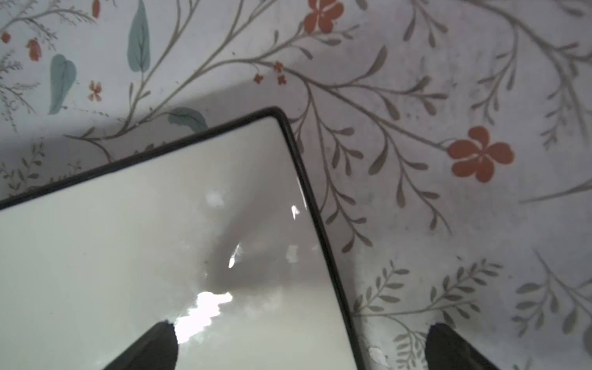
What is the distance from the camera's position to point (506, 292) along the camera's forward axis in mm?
94

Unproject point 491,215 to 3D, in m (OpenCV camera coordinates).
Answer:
(0.070, 0.010, 0.092)

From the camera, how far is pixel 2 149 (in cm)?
17.5

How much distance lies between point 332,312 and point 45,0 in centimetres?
21.1

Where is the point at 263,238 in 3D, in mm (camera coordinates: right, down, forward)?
(-14, 22, 116)

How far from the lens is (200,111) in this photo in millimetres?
124

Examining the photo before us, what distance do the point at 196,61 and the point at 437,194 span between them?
116mm

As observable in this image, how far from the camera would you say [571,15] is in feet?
0.258

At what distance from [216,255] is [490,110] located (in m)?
0.121

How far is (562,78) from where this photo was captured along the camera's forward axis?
0.081m

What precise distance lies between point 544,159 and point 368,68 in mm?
66

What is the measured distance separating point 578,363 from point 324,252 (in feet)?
0.316

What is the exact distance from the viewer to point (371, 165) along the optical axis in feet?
0.338

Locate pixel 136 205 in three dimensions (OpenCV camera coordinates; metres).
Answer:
(-0.075, 0.009, 0.126)

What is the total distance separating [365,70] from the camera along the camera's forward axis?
0.099 m

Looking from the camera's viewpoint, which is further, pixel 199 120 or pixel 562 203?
pixel 199 120

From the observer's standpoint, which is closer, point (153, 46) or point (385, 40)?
point (385, 40)

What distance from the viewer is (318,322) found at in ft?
0.379

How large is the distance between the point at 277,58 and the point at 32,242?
0.452 feet

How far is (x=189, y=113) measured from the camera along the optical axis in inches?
4.97

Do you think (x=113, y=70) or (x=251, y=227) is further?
(x=113, y=70)
